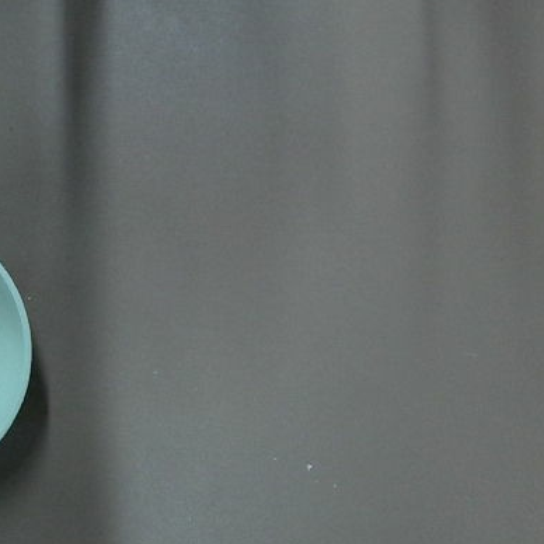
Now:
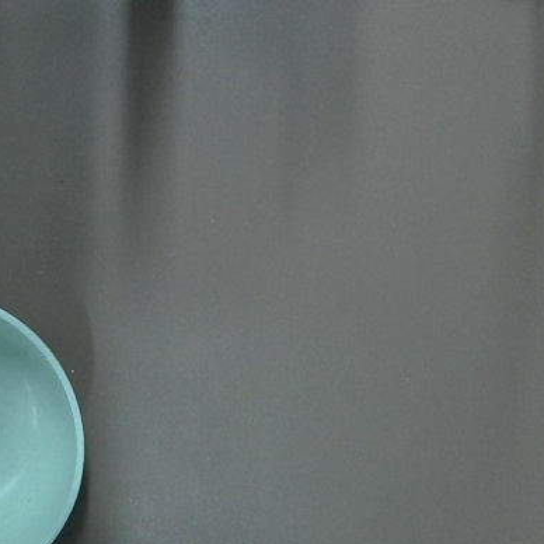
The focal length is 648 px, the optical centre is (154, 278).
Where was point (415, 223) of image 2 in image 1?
[327, 148]
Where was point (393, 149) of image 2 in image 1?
[302, 83]
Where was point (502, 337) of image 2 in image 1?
[414, 246]
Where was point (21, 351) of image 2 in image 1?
out of view
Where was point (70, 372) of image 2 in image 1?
[26, 298]
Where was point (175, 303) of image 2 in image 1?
[117, 231]
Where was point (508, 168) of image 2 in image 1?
[406, 94]
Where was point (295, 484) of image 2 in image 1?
[235, 391]
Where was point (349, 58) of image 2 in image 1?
[258, 6]
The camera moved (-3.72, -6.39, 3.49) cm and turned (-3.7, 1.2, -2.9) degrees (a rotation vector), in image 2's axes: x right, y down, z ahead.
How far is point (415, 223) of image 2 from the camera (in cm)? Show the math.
Same point in image 1: (327, 148)
Lens distortion: small
Without the rotation = (327, 148) rotated by (3.7, -1.2, 2.9) degrees = (322, 113)
Shift in y = 113 - 223 = -110 px
Pixels from centre = 113 - 278 = -165 px
Depth = (focal length × move down - pixels from centre × move ahead) / shift = (648 × (-6.39) - (-165) × 3.49) / (-110) = (-4140.72 - (-575.85)) / (-110) = -3564.87 / (-110) = 32.4 cm
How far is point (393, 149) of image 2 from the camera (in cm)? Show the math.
Same point in image 1: (302, 83)
Lens distortion: small
Without the rotation = (302, 83) rotated by (3.7, -1.2, 2.9) degrees = (302, 45)
Shift in y = 45 - 149 = -104 px
Pixels from centre = 45 - 278 = -233 px
Depth = (focal length × move down - pixels from centre × move ahead) / shift = (648 × (-6.39) - (-233) × 3.49) / (-104) = (-4140.72 - (-813.17)) / (-104) = -3327.55 / (-104) = 32.0 cm
